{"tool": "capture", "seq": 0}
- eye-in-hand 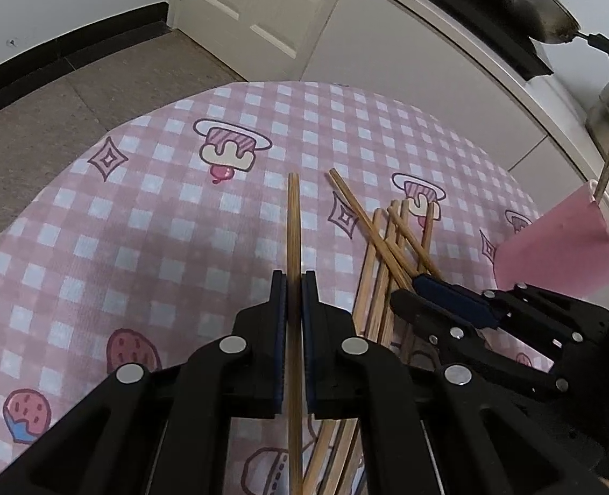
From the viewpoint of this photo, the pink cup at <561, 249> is 0.186 m away.
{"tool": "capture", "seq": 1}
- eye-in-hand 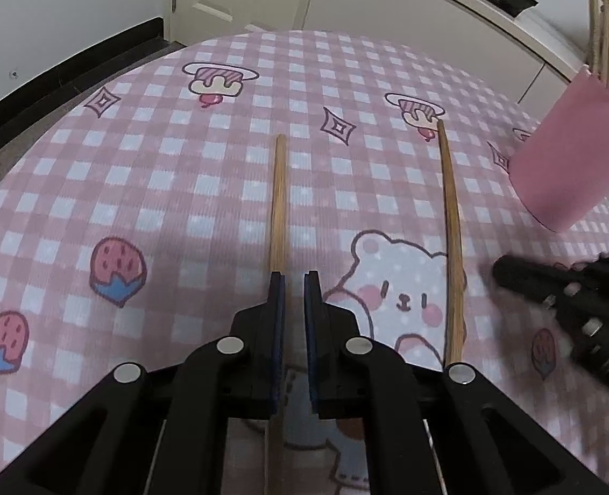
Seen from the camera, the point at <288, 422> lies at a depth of 0.115 m.
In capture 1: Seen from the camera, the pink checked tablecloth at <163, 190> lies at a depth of 0.148 m.
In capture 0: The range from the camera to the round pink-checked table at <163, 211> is 0.169 m.
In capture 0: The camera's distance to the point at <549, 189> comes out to 0.404 m.
